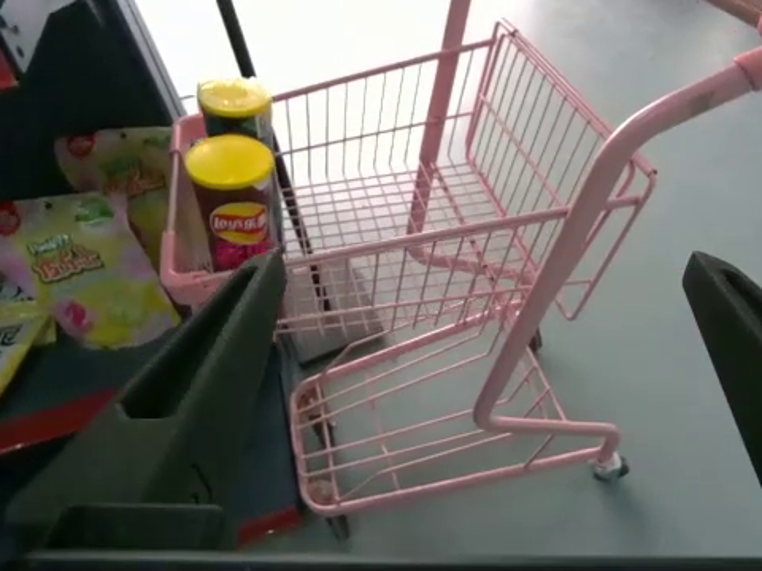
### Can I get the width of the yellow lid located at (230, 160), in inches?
2.7 in.

